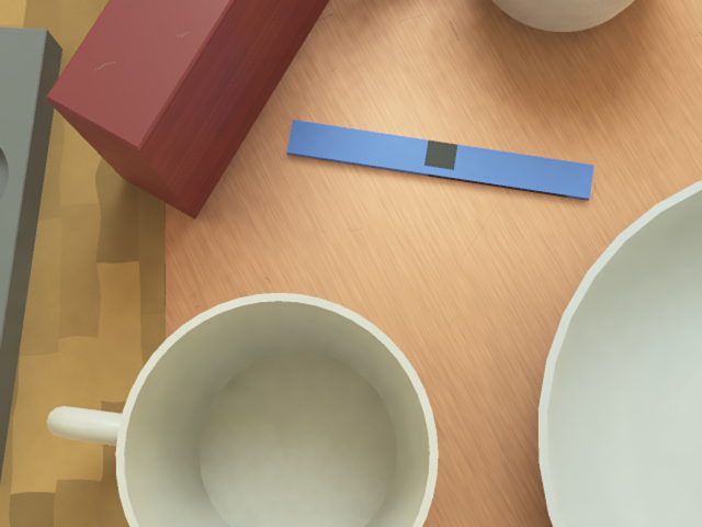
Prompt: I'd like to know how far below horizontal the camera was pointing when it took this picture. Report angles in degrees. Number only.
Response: 79

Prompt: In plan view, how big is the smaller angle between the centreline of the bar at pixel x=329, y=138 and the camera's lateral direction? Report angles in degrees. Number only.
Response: 9

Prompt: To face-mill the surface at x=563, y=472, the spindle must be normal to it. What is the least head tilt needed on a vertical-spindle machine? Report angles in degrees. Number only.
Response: 57

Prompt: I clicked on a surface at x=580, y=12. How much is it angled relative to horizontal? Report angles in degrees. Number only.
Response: 83

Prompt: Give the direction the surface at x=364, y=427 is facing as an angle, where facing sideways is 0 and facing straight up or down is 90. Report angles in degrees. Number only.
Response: 90

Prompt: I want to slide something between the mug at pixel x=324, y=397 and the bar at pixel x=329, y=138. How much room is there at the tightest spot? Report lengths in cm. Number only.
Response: 7.4

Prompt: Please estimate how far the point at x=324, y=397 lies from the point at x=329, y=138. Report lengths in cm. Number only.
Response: 10.2

